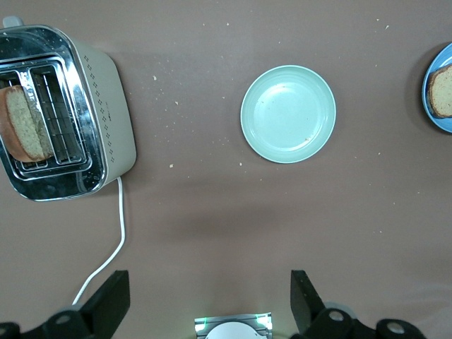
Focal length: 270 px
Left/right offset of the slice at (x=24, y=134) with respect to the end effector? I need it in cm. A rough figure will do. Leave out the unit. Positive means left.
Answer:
26
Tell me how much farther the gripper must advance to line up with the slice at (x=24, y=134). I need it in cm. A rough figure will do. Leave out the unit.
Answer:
21
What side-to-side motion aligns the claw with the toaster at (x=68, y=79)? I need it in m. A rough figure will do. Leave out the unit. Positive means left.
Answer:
0.22
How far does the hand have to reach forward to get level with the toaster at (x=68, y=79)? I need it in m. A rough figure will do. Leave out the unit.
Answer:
0.23
